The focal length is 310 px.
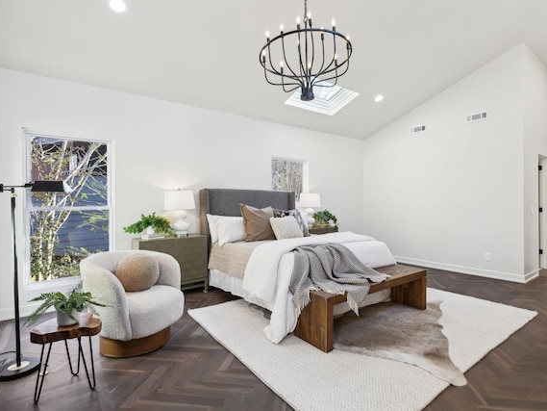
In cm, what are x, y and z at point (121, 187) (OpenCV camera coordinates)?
(-195, -24, 406)

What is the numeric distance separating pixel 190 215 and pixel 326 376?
124 inches

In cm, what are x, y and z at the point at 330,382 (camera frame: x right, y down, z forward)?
(39, 121, 208)

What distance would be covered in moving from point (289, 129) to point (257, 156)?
0.92m

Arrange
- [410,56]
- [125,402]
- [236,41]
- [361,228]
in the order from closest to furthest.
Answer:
1. [125,402]
2. [236,41]
3. [410,56]
4. [361,228]

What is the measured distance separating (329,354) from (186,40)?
11.4 feet

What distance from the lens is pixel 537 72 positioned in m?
4.94

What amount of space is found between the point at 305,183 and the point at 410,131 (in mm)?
2308

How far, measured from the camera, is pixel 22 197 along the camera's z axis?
3.50 metres

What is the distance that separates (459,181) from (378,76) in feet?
7.55

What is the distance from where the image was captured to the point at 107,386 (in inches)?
83.4

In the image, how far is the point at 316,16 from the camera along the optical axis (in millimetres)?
3452

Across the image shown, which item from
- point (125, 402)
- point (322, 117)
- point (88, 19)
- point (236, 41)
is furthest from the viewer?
point (322, 117)

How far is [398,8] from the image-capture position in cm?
350

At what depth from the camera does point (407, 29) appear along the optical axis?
151 inches

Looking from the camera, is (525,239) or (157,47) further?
(525,239)

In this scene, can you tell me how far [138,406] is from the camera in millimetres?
1902

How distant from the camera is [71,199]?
3843 mm

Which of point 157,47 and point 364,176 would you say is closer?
point 157,47

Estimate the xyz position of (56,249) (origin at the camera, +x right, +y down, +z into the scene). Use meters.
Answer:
(-2.59, 0.53, 3.79)

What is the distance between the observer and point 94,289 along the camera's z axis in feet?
7.83

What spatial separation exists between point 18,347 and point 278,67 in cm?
407

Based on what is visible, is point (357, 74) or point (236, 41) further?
point (357, 74)
